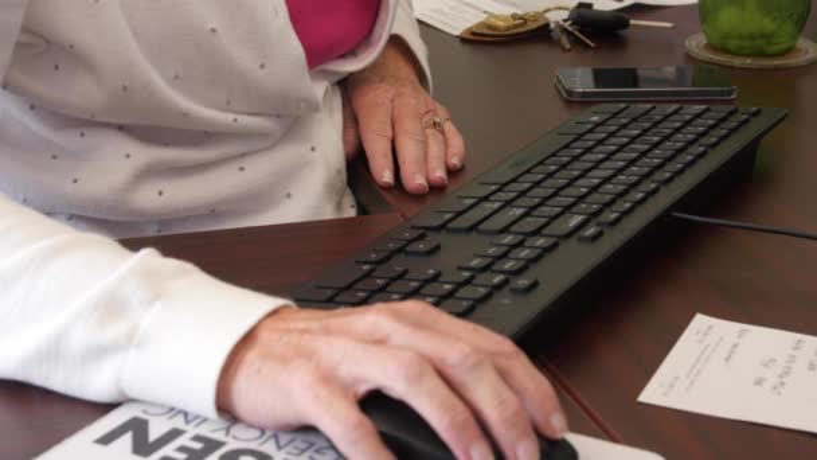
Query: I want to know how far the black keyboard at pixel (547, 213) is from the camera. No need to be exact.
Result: around 95 cm
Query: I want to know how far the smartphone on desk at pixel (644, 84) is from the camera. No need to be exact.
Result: around 125 cm
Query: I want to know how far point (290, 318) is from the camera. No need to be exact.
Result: around 81 cm
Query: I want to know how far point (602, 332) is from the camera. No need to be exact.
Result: around 88 cm
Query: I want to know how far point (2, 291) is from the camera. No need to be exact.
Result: around 84 cm
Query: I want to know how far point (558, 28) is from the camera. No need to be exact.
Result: around 148 cm
